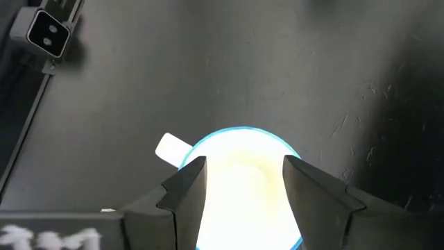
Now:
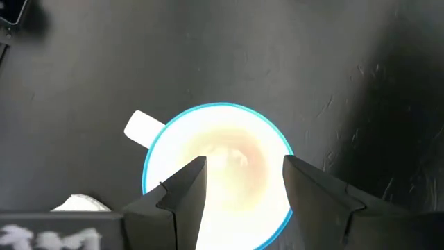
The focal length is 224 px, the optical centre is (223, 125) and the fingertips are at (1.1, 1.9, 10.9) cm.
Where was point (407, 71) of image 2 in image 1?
[420, 91]
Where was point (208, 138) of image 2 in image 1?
[231, 160]
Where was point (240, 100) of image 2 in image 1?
[258, 123]
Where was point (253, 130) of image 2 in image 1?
[271, 152]
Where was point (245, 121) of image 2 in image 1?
[263, 143]
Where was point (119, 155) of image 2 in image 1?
[151, 174]
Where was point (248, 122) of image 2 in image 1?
[265, 144]
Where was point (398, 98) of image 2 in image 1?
[412, 117]
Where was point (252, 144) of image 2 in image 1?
[270, 165]
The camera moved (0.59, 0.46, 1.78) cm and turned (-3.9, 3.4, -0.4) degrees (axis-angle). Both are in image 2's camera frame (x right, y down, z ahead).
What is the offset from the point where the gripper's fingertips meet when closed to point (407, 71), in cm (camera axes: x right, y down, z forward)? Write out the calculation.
Same point in image 1: (420, 91)
Lens distortion: small
Without the rotation = (420, 91) rotated by (3.9, -3.4, 0.4) degrees = (400, 79)
Disparity in y = 79 - 71 = 8 px, too small to triangulate
Estimated depth ~ 24.2 cm
Right of the camera ~ 20.2 cm
Down from the camera ~ -6.0 cm
From the fingertips = (right, down, depth) - fingertips = (20.2, -6.0, 24.2) - (1.1, 1.9, 10.9) = (19.1, -7.9, 13.3) cm
Between the fingers? no
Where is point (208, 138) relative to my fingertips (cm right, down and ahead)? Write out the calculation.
Same point in image 1: (231, 160)
Lens distortion: small, but the shift is too small to rely on once the turn is undone
Estimated depth ~ 12.9 cm
Right of the camera = (x - centre x) * depth / focal length = (208 - 223) * 12.9 / 224 = -0.9 cm
Down from the camera = (y - centre y) * depth / focal length = (138 - 125) * 12.9 / 224 = 0.7 cm
From the fingertips = (right, down, depth) - fingertips = (-0.9, 0.7, 12.9) - (1.1, 1.9, 10.9) = (-2.0, -1.2, 2.0) cm
Between the fingers? no
